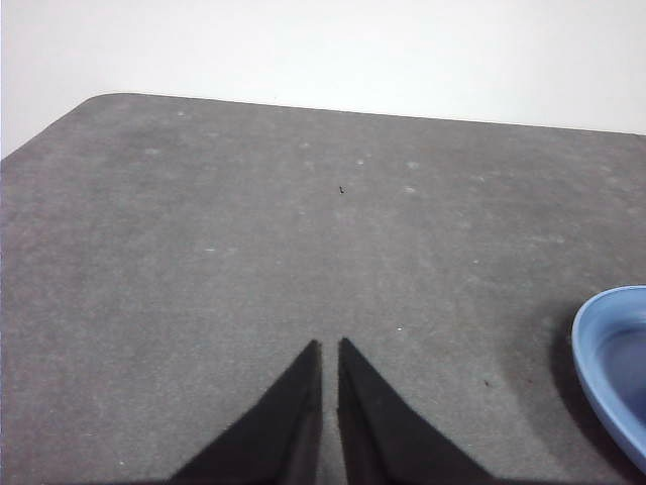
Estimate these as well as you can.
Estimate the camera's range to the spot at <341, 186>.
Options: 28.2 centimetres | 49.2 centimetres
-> 49.2 centimetres
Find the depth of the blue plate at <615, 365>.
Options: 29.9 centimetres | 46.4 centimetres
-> 29.9 centimetres
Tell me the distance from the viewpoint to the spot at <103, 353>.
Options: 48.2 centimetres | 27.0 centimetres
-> 27.0 centimetres
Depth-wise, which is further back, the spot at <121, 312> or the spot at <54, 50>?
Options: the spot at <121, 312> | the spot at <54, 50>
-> the spot at <54, 50>
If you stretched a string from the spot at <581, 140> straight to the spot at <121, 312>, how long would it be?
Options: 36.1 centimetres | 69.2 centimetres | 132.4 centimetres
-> 69.2 centimetres
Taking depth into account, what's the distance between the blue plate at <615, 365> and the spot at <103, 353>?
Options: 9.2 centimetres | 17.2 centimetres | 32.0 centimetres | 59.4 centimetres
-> 32.0 centimetres
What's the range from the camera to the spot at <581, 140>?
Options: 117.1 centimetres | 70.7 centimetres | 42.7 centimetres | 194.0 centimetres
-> 70.7 centimetres
